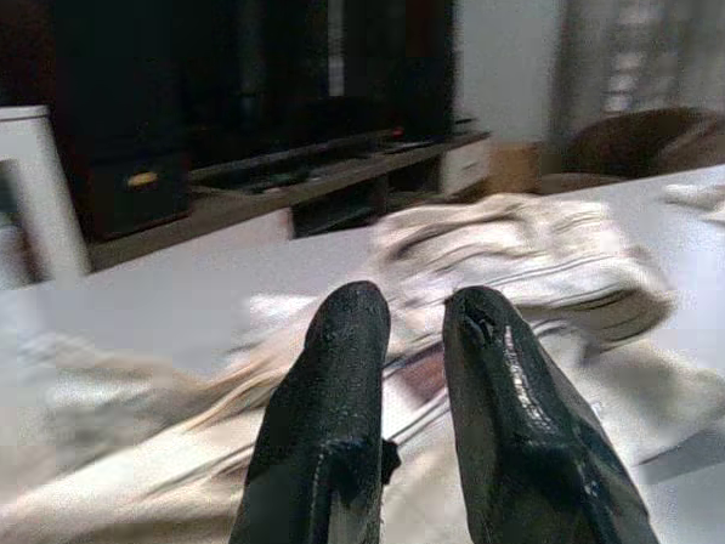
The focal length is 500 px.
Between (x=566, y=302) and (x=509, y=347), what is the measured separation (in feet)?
0.718

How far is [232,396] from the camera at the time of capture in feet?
0.742

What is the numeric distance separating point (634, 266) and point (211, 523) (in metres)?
0.259

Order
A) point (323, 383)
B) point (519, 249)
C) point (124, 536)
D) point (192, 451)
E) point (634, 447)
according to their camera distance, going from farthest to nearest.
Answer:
1. point (519, 249)
2. point (634, 447)
3. point (192, 451)
4. point (124, 536)
5. point (323, 383)

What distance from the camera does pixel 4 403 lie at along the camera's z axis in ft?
0.576

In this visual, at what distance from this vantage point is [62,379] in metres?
0.204

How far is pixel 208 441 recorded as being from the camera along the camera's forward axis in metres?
0.197

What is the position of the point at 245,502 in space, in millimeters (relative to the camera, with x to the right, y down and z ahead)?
(-15, 29, 61)

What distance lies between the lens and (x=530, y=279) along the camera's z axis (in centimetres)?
28.0

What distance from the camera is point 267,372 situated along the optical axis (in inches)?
9.25

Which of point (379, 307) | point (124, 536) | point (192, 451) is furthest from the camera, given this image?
point (192, 451)

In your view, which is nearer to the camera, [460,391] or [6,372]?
[460,391]

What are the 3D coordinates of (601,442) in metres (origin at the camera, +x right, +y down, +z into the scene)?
(0.030, 0.022, 0.062)

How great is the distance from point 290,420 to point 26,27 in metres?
1.088

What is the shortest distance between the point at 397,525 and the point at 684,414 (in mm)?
183

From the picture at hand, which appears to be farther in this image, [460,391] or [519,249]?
[519,249]

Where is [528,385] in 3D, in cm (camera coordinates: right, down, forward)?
(2.2, 1.5, 6.6)

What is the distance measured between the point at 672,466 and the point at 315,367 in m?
0.264

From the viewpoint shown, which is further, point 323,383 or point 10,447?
point 10,447

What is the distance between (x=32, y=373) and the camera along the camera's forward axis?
0.649 ft

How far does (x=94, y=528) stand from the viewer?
15.1 cm

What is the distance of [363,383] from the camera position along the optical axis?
69 millimetres

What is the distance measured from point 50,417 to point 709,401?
1.086ft
